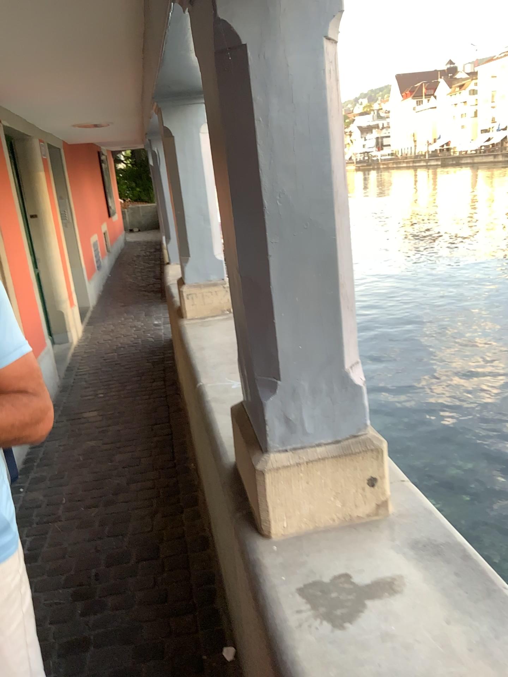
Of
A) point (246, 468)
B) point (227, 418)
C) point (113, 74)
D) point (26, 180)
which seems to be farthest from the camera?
point (26, 180)

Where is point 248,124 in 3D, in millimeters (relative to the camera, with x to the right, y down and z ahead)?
(-11, -373, 996)

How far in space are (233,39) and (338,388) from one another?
26.5 inches

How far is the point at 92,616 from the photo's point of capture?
6.49ft

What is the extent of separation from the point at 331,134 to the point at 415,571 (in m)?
0.81

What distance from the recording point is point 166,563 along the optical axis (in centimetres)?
222

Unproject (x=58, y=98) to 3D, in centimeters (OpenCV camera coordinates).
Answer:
(-133, -161, 383)

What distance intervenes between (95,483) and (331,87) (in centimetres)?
241

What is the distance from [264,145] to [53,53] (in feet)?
7.34

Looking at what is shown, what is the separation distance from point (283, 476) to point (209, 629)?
3.34ft

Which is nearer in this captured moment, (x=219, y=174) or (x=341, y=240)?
(x=341, y=240)

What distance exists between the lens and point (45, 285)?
468cm

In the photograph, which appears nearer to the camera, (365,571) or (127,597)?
(365,571)

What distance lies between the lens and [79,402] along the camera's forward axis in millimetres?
4023

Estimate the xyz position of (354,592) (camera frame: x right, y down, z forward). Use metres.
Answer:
(0.18, 0.46, 1.01)

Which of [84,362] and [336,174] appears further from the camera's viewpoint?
[84,362]

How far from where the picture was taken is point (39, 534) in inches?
97.5

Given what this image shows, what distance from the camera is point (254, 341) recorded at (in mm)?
1130

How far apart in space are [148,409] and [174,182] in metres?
1.53

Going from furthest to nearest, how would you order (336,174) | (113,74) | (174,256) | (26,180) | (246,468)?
(26,180) > (113,74) > (174,256) > (246,468) > (336,174)

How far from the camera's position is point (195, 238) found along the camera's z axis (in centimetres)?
308

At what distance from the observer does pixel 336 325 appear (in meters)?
1.09

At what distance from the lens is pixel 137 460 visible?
3.08m
